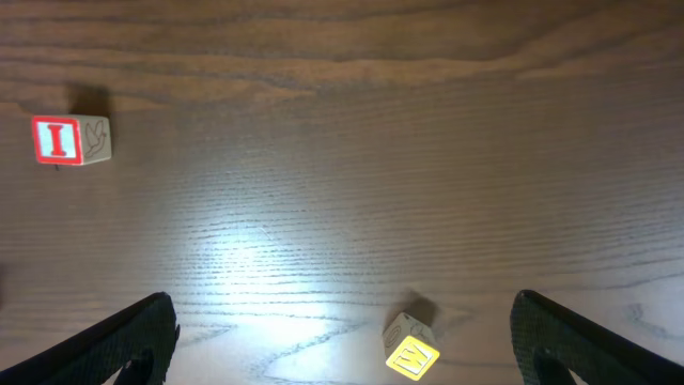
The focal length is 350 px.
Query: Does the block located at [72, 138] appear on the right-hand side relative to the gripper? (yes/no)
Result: no
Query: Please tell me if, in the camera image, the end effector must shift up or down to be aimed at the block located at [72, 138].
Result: Up, toward the block located at [72, 138].
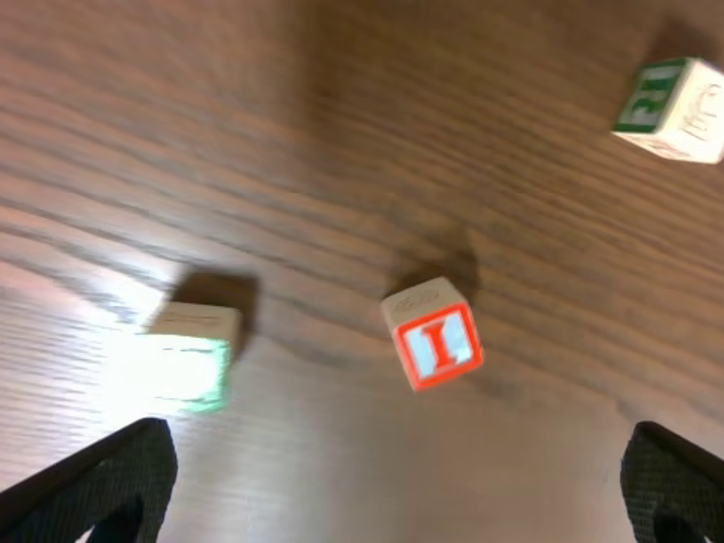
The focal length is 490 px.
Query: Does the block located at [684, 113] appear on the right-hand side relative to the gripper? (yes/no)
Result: yes
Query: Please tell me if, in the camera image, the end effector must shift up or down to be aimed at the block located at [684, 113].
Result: Up, toward the block located at [684, 113].
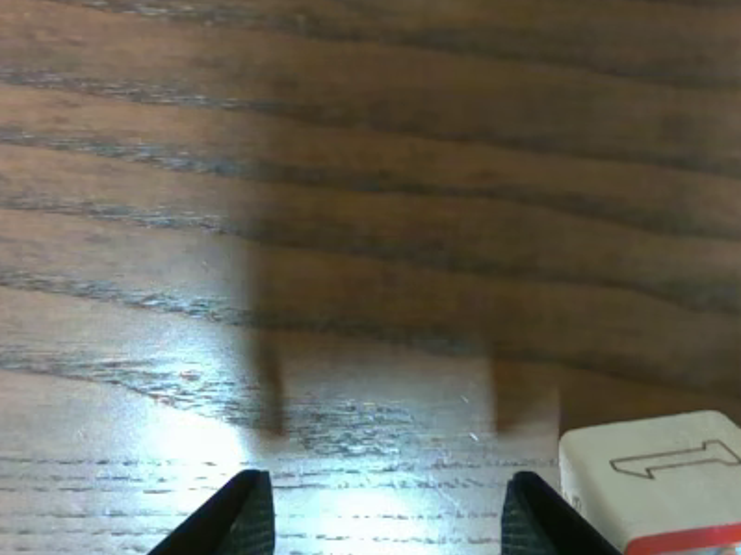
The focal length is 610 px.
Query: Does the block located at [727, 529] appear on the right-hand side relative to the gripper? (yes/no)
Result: yes
